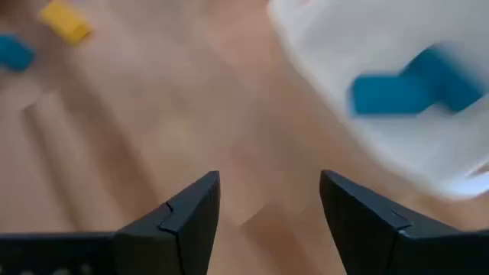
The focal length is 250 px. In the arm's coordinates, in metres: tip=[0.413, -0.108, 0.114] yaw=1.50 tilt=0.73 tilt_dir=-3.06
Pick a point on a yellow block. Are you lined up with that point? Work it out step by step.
Yellow block: pixel (58, 14)
Going straight down, the gripper lands at: (279, 206)
Offset right in the picture: about -0.263 m
Offset up in the picture: about 0.228 m
Picture right, in the arm's axes = (cos(yaw), sin(yaw)) = (cos(1.50), sin(1.50)) = (0.071, 0.997)
Picture up, in the arm's axes = (-sin(yaw), cos(yaw)) = (-0.997, 0.071)
Move = offset right * picture right + offset up * picture up = -0.263 * (0.071, 0.997) + 0.228 * (-0.997, 0.071) = (-0.246, -0.246) m
Target = tip + move = (0.413, -0.108) + (-0.246, -0.246) = (0.167, -0.354) m
Length of the move = sqrt((-0.246)^2 + (-0.246)^2) = 0.348 m
Lined up (within 0.02 m)? 0.348 >= 0.02, so no
